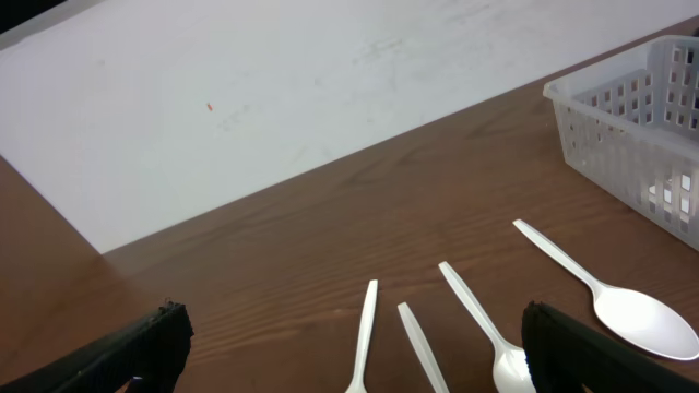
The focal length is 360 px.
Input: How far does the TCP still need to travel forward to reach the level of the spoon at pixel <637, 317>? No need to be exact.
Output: 9 cm
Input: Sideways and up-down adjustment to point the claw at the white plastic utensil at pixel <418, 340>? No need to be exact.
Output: 5 cm right, 15 cm down
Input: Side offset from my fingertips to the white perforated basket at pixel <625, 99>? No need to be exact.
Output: 27 cm right
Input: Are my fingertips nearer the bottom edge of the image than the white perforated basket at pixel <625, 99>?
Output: yes
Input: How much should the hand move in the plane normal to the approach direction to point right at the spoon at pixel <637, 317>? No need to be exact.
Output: 18 cm right, 9 cm down
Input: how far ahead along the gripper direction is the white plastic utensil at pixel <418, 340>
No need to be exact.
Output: 13 cm
